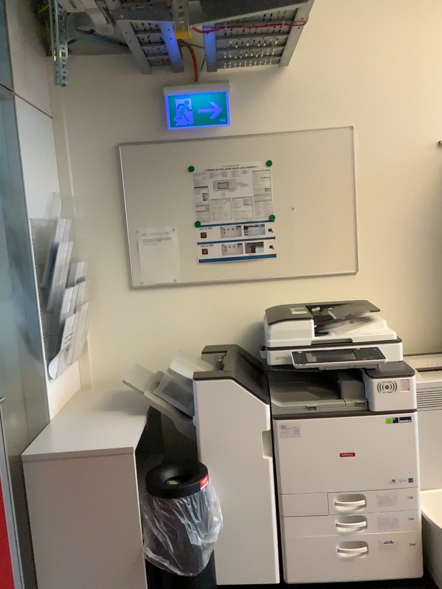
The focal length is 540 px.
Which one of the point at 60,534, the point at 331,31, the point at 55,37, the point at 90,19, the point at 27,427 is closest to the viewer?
the point at 90,19

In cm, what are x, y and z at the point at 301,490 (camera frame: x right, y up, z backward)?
(33, -82, -226)

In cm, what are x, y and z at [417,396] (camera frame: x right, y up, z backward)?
(88, -46, -242)

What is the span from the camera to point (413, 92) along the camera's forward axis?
2.72m

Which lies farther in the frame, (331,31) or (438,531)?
(331,31)

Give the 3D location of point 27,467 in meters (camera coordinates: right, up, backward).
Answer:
(-0.73, -0.65, -2.05)

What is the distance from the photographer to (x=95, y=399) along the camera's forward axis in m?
2.65

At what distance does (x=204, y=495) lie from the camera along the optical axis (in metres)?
2.12

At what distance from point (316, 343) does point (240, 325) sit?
24.7 inches

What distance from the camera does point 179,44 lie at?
2.27m

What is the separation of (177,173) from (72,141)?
1.83 ft

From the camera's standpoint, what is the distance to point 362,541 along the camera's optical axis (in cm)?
228

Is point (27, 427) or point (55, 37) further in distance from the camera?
point (55, 37)

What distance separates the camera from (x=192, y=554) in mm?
2070

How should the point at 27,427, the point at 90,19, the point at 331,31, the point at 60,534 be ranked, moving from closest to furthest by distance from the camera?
the point at 90,19 < the point at 60,534 < the point at 27,427 < the point at 331,31

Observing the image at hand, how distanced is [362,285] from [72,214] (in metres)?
1.56

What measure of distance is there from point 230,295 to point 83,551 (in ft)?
4.48

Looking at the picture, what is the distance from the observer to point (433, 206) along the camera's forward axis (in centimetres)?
279

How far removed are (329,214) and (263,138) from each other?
0.52 metres

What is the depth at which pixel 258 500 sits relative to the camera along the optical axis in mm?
2281

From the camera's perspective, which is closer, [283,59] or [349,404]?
[349,404]

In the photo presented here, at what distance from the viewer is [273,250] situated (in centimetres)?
281

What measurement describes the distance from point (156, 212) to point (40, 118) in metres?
0.71
